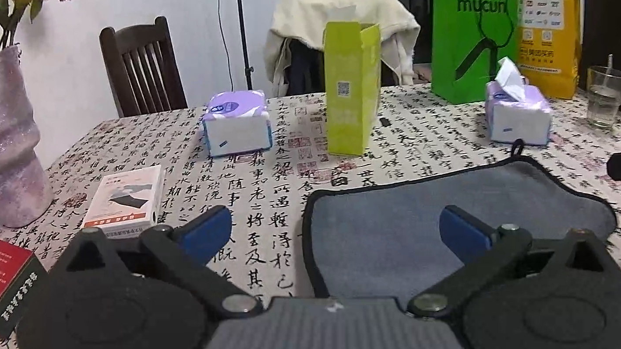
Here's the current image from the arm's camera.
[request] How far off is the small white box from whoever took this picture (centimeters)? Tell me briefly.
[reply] Approximately 33.0 cm.
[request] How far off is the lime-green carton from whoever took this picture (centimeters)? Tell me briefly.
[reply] Approximately 42.4 cm.
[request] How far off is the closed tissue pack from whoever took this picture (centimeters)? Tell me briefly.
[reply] Approximately 46.5 cm.
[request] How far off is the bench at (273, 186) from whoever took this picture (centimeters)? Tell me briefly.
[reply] Approximately 39.6 cm.
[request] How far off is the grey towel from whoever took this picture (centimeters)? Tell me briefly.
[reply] Approximately 29.5 cm.
